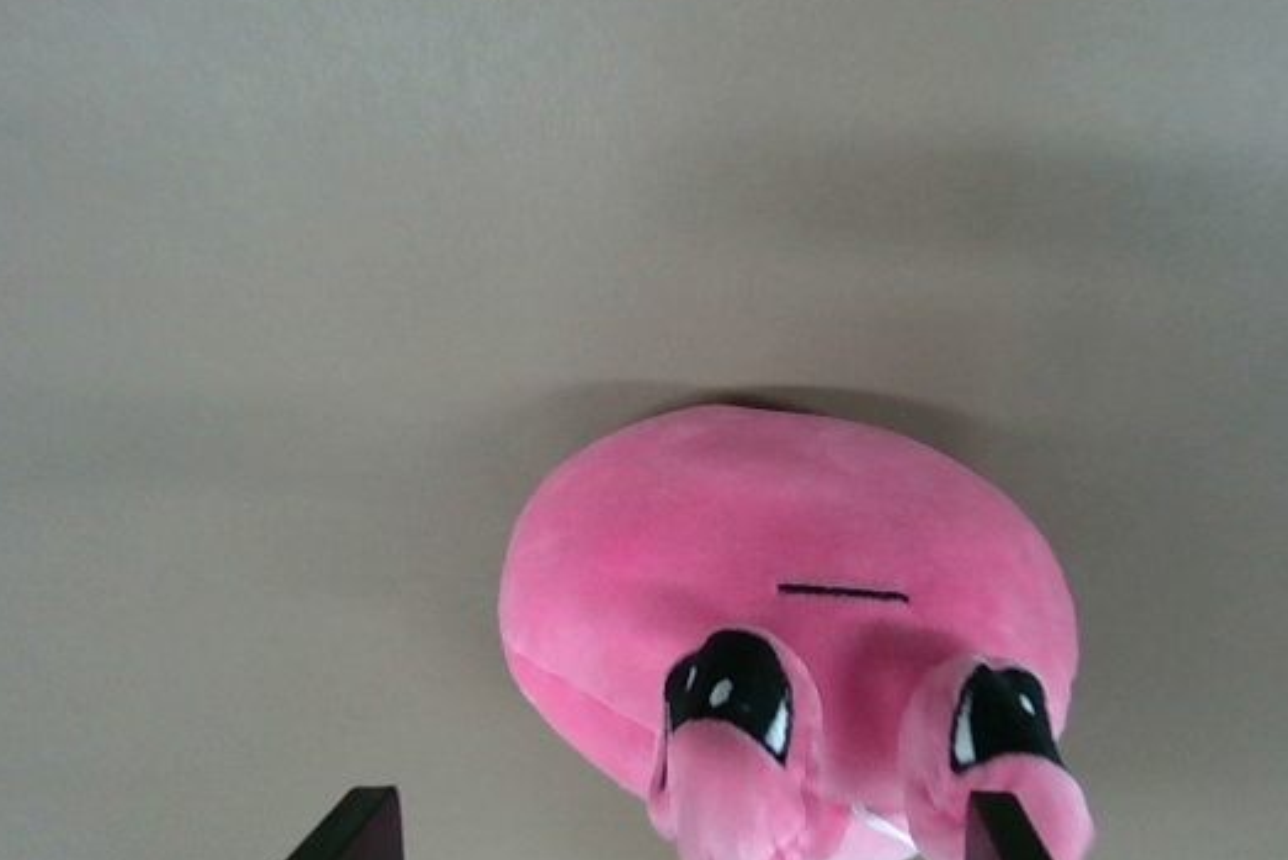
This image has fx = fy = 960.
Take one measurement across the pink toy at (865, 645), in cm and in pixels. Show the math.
Actual span ~ 16.7 cm
Opposite edges: (517, 673), (1071, 630)
Span in the image = sqrt((1071 - 517)**2 + (673 - 630)**2) = 556 px
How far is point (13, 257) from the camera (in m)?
0.335
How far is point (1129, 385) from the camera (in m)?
0.363
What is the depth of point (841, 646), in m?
0.240
